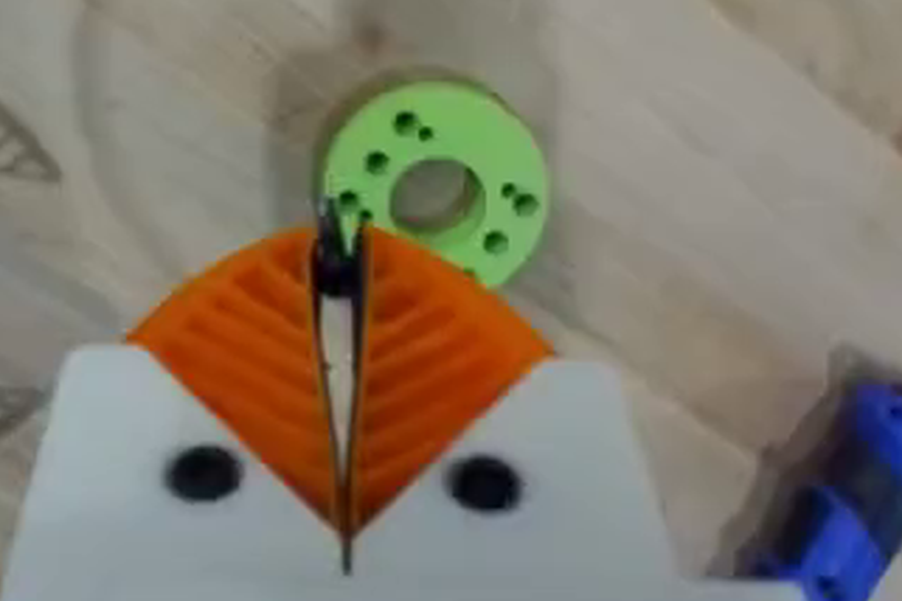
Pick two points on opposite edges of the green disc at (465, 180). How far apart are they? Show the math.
Physical size ≈ 8.8 cm
Endpoints: (335, 133), (546, 210)
Size in pixels = sqrt((546 - 335)^2 + (210 - 133)^2) = 225 px
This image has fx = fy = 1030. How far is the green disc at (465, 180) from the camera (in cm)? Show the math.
Distance = focal length * physical size / size in pixels = 1030 * 8.8 / 225 = 40.3 cm
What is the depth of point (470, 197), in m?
0.408
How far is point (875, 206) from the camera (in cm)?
42.5
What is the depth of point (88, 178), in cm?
41.4
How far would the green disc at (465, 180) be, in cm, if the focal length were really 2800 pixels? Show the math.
Distance = focal length * physical size / size in pixels = 2800 * 8.8 / 225 = 109.5 cm
